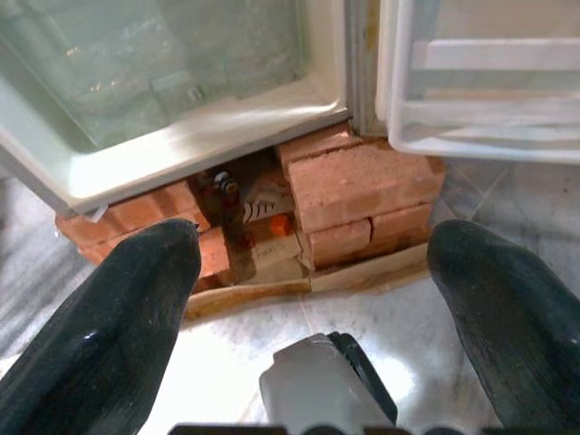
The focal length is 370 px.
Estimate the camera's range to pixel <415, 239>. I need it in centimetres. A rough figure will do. Approximately 61 centimetres
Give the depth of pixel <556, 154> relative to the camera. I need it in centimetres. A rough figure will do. Approximately 37 centimetres
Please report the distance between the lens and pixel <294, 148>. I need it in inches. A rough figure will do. Approximately 22 inches
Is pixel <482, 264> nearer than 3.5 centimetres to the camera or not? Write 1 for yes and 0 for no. 0
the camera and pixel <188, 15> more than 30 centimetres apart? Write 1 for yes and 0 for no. 1
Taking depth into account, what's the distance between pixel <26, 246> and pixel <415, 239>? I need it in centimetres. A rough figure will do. Approximately 78 centimetres
